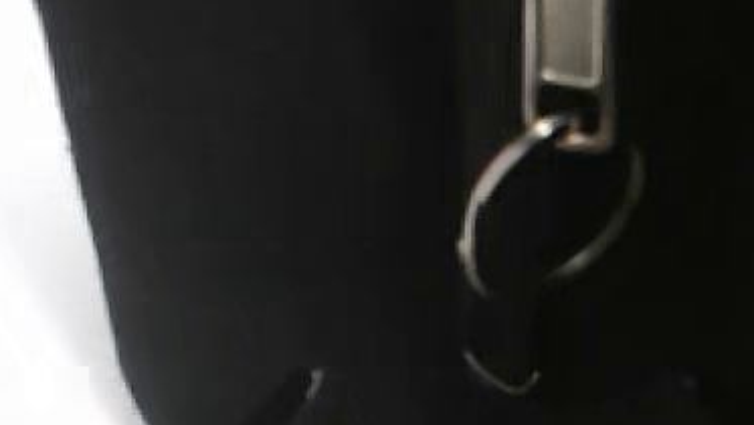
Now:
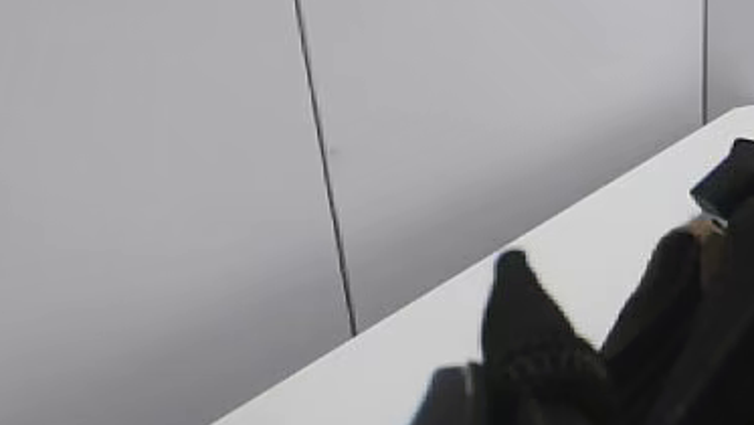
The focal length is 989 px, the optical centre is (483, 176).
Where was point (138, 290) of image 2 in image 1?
out of view
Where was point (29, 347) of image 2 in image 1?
out of view
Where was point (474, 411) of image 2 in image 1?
on the gripper
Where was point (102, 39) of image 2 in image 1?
out of view
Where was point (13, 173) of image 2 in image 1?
out of view
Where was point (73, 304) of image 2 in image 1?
out of view
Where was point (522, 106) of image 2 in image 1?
out of view
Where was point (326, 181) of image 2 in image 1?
out of view
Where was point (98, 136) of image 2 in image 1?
out of view
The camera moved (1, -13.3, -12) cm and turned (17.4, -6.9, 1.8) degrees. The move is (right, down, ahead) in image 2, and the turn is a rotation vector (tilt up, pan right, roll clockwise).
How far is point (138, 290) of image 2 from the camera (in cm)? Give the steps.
Same point in image 1: out of view, so can't triangulate
Depth by eye ≈ 57.2 cm
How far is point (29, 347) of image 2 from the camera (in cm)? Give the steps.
Same point in image 1: out of view, so can't triangulate
Depth by eye ≈ 53.5 cm
